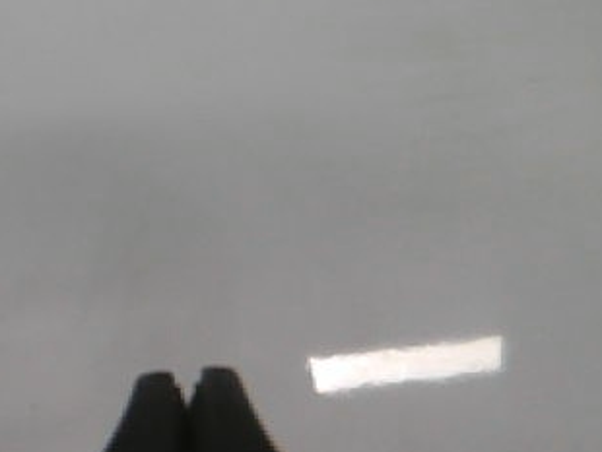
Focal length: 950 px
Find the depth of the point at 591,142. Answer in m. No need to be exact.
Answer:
0.19
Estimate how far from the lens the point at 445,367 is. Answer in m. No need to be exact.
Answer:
0.19
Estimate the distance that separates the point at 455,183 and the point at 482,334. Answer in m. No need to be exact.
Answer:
0.03
